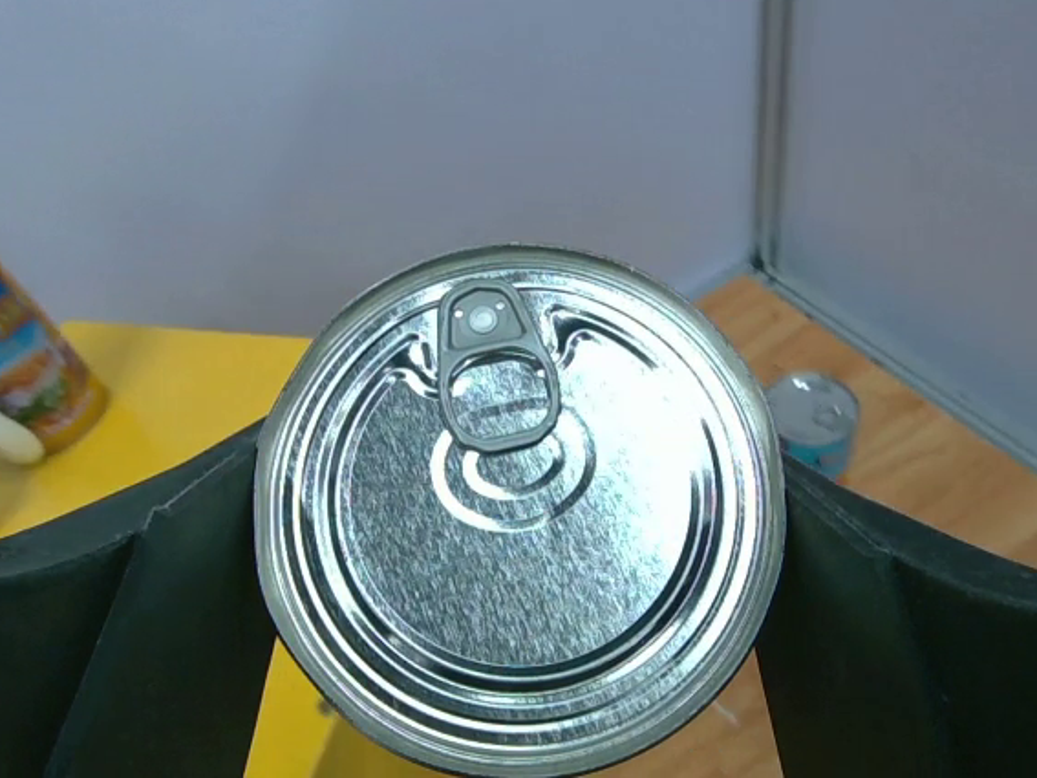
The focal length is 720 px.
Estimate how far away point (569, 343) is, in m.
0.122
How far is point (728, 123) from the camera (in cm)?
83.7
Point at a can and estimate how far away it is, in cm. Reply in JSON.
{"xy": [520, 511], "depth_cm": 11.1}
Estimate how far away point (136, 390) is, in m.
0.453
